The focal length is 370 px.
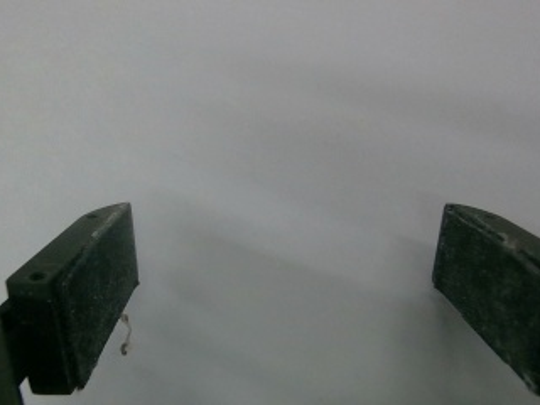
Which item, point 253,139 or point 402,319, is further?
point 253,139

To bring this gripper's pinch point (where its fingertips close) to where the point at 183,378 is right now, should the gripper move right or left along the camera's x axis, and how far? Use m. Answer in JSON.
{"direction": "left", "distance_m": 0.028}

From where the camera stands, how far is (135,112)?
13.5 cm

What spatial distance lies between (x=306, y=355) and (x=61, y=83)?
0.444ft

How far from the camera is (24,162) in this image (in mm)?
129

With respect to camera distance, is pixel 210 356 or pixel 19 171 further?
pixel 19 171

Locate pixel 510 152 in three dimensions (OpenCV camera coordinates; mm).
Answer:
(78, -16, 121)

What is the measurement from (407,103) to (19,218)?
139mm

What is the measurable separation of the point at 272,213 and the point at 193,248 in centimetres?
2.7

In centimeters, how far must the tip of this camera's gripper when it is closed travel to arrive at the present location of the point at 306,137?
3.3

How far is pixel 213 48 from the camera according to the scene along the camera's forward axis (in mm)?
145

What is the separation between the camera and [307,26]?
0.147m

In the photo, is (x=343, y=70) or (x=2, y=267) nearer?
(x=2, y=267)

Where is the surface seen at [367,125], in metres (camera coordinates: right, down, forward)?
(0.033, -0.026, 0.127)

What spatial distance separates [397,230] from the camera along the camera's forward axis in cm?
11.4

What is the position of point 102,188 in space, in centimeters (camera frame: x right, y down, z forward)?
(-5.7, -0.5, 12.3)

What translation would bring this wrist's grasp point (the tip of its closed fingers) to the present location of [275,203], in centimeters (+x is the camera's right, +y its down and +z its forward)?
(-0.3, -0.6, 0.5)

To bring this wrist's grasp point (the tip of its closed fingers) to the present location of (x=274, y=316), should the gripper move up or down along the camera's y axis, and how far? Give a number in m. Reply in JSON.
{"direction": "down", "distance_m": 0.026}

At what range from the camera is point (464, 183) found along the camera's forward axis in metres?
0.118

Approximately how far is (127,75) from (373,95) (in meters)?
0.094

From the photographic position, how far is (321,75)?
0.449 ft

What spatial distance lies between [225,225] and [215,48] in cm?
7.5

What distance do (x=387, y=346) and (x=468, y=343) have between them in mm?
20

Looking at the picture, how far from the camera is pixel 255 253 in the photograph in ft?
0.367

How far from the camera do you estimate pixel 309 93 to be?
0.134 metres
